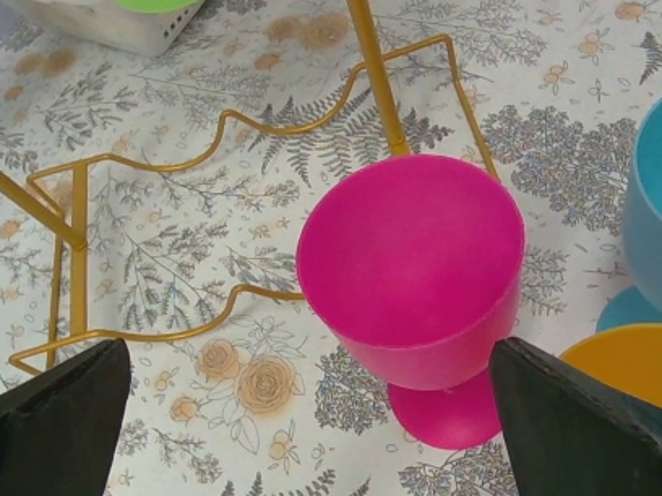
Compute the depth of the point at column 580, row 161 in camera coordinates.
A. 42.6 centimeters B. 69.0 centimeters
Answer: A.
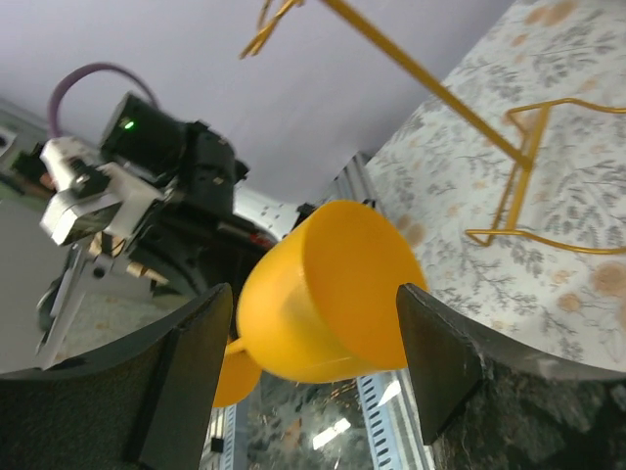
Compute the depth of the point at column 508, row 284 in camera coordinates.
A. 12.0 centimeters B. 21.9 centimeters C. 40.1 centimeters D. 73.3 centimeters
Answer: C.
